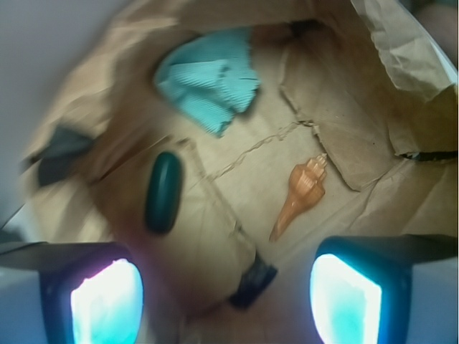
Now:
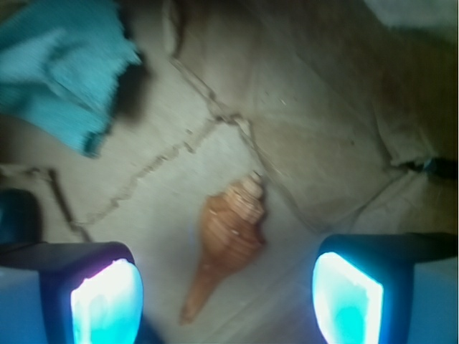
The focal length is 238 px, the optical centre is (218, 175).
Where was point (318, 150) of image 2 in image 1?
[355, 145]
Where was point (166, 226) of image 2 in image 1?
[263, 182]
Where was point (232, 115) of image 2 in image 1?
[308, 121]
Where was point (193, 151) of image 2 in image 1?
[281, 139]
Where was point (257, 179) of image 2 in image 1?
[325, 157]
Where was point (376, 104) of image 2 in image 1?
[388, 123]
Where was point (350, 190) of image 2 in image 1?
[372, 168]
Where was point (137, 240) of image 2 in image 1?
[245, 189]
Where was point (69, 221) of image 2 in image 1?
[202, 175]
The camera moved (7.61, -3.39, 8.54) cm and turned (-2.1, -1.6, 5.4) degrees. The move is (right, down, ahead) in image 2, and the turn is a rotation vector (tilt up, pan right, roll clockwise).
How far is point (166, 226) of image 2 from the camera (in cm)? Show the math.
Match in image 1: (263, 182)
Lens distortion: small
Without the rotation = (263, 182) rotated by (2.1, 1.6, -5.4) degrees = (270, 169)
Disparity in x = 270 - 166 = 104 px
Pixels from centre = 270 - 218 = 52 px
Depth = (focal length · move right - pixels from centre · move ahead) / disparity = (238 · 7.61 - 52 · 8.54) / 104 = (1811.18 - 444.08) / 104 = 1367.1 / 104 = 13.1 cm
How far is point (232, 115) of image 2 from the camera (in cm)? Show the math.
Match in image 1: (308, 121)
Lens distortion: small
Without the rotation = (308, 121) rotated by (2.1, 1.6, -5.4) degrees = (311, 102)
Disparity in x = 311 - 232 = 79 px
Pixels from centre = 311 - 218 = 93 px
Depth = (focal length · move right - pixels from centre · move ahead) / disparity = (238 · 7.61 - 93 · 8.54) / 79 = (1811.18 - 794.22) / 79 = 1016.96 / 79 = 12.9 cm
